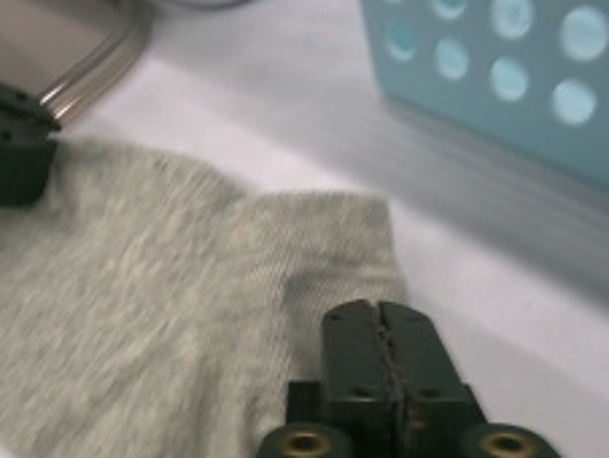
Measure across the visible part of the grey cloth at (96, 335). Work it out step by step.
True span ~ 7.7 cm
Endpoints: (6, 443), (228, 179)
Span in pixels = sqrt((228 - 6)**2 + (443 - 179)**2) = 345 px
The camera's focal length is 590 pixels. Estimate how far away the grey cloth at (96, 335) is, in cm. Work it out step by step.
Depth = focal length * true span / span in pixels = 590 * 7.7 / 345 = 13.2 cm
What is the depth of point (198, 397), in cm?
10.3
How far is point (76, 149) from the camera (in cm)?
15.2
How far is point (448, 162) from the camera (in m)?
0.145
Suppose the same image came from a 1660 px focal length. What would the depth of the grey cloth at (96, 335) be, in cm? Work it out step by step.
Depth = focal length * true span / span in pixels = 1660 * 7.7 / 345 = 37.0 cm
